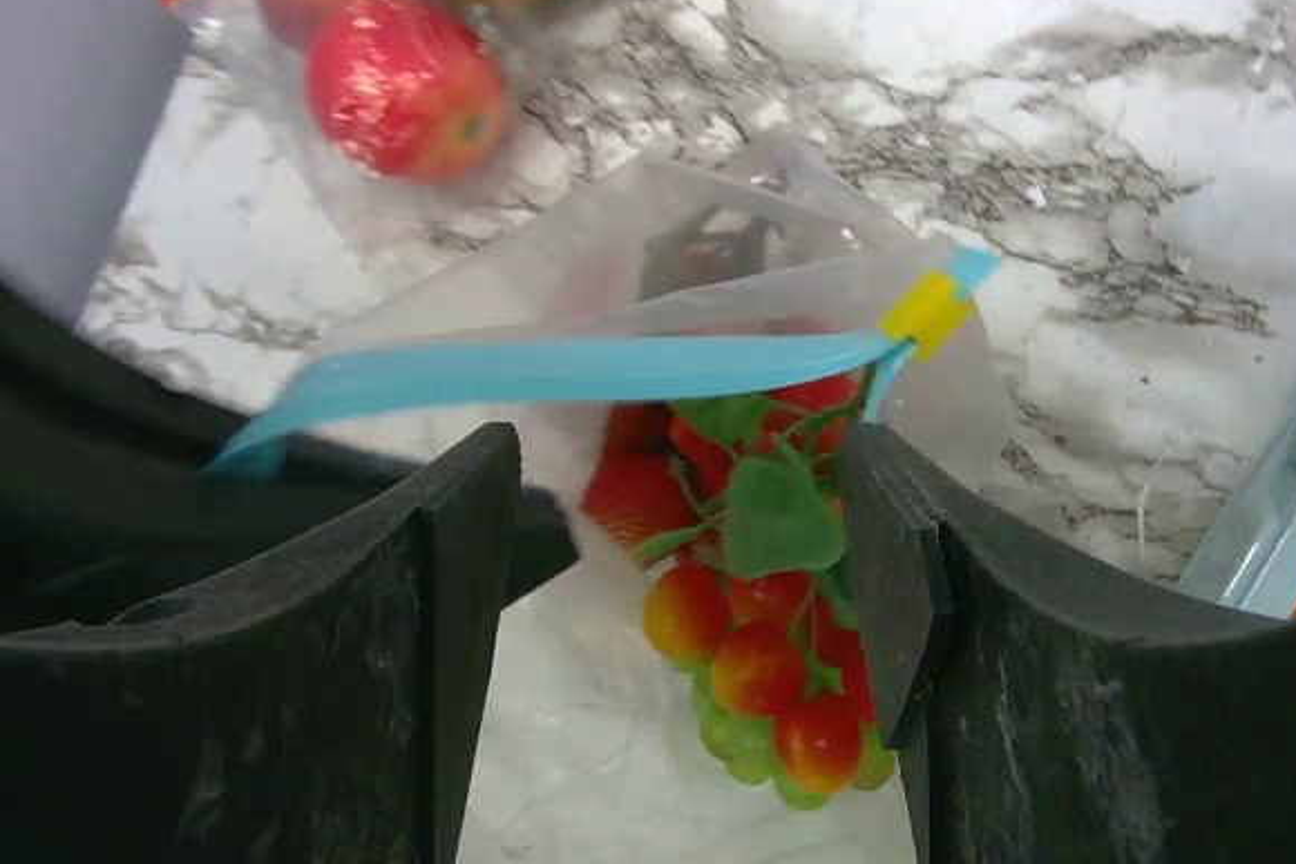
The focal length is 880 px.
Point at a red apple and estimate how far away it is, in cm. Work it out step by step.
Pixel: (405, 81)
Opposite edges: (354, 160), (458, 21)
Size in pixels = sqrt((458 - 354)**2 + (160 - 21)**2) = 174 px
Physical size ~ 7.2 cm
Distance from the camera = focal length * physical size / size in pixels = 880 * 7.2 / 174 = 36.4 cm
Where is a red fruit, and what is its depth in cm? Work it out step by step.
Pixel: (756, 673)
Opposite edges: (711, 669), (805, 669)
Size in pixels = 805 - 711 = 94 px
Physical size ~ 2.4 cm
Distance from the camera = focal length * physical size / size in pixels = 880 * 2.4 / 94 = 22.5 cm
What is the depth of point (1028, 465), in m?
0.314
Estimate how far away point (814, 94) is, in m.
0.362
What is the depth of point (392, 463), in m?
0.171
